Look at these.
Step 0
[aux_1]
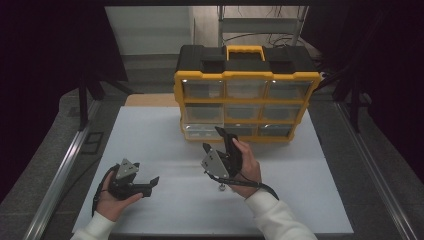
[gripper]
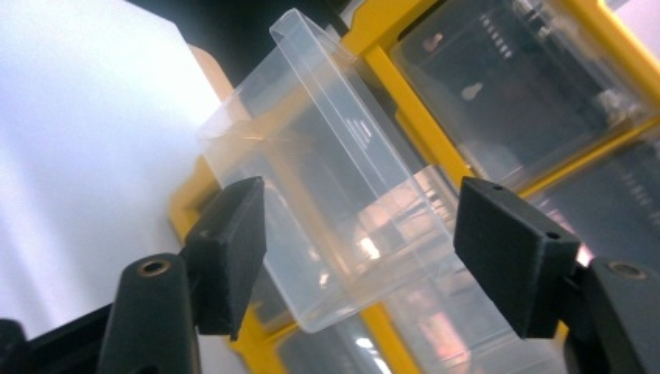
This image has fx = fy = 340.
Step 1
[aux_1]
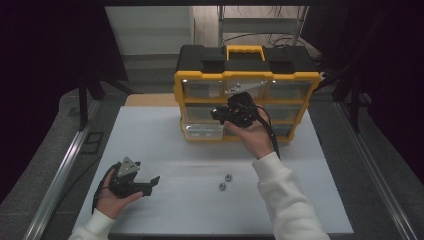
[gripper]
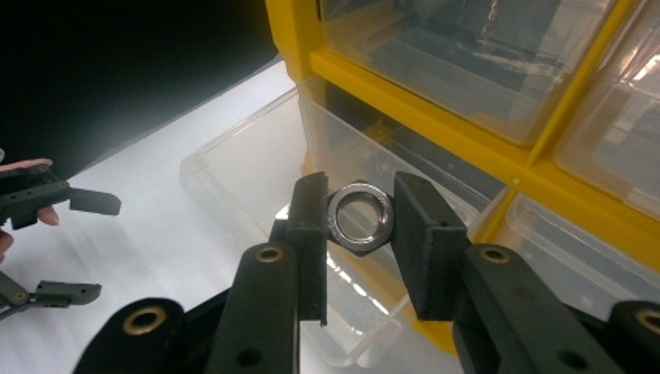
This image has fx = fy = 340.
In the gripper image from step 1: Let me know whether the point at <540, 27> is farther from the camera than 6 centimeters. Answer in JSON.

{"answer": true}

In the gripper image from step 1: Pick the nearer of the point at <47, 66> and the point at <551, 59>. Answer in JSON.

{"answer": "point at <551, 59>"}

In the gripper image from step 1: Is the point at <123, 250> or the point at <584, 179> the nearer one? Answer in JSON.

{"answer": "point at <584, 179>"}

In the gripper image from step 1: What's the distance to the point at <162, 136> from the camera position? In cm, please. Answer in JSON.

{"answer_cm": 46.9}

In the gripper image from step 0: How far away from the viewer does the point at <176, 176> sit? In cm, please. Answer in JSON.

{"answer_cm": 32.0}

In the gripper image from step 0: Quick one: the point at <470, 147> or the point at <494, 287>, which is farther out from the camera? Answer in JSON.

{"answer": "point at <470, 147>"}

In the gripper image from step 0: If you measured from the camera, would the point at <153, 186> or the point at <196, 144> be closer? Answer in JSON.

{"answer": "point at <153, 186>"}

